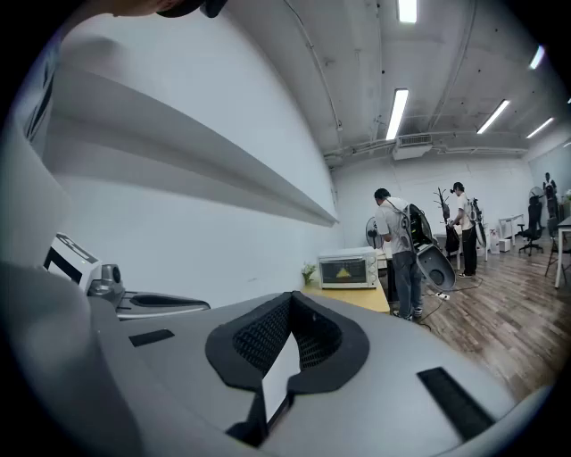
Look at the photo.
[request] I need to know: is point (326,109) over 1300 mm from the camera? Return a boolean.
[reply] True
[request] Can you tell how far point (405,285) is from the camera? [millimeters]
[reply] 1154 mm.
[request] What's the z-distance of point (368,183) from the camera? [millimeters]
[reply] 3327 mm.
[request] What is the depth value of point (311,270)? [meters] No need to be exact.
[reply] 1.14 m.
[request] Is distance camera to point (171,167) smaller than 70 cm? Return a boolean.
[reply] True
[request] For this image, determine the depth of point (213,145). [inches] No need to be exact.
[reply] 15 in.
